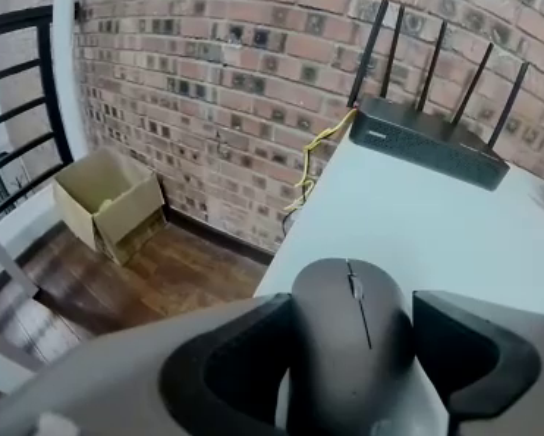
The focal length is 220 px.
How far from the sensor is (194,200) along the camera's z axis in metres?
1.003

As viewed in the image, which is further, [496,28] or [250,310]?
[496,28]

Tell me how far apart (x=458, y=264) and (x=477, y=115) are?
0.464 m

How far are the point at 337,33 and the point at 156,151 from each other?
0.850 meters

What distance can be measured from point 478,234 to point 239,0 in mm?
709

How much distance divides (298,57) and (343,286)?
557 millimetres

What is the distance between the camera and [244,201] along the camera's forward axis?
860 mm

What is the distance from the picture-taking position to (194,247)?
111.3cm

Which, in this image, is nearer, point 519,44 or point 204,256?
point 519,44

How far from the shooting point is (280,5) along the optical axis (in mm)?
399

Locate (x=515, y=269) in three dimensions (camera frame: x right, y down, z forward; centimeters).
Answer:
(21.9, 6.1, 12.5)

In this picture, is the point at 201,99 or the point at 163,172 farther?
the point at 163,172

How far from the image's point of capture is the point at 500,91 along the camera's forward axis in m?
0.265

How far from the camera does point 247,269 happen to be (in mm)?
1046

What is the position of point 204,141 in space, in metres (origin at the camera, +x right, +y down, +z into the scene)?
(-0.243, -0.256, 0.769)

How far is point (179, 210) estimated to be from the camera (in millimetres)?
1116

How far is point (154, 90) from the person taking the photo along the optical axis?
74.3 cm
